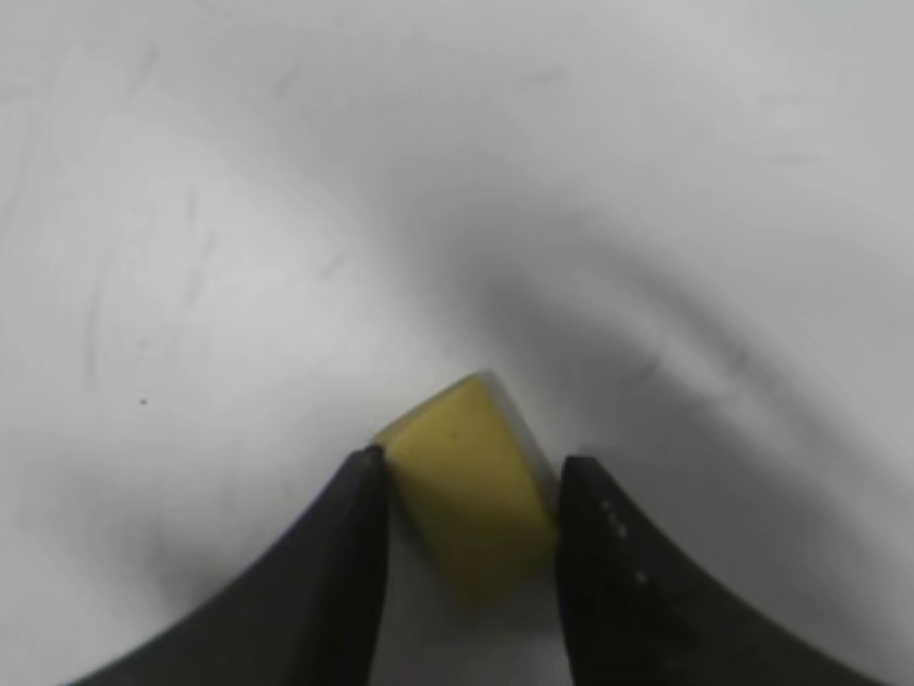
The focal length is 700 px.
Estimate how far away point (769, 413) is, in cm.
12.6
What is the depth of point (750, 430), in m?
0.126
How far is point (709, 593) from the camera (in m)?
0.077
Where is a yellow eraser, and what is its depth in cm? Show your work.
Position in the image: (464, 485)
Endpoints: (423, 404), (520, 581)
Apparent size = √((520 − 423)² + (581 − 404)²) = 202 px
Physical size ≈ 3.2 cm
Depth = focal length × physical size ÷ apparent size = 700 × 3.2 ÷ 202 = 11.1 cm
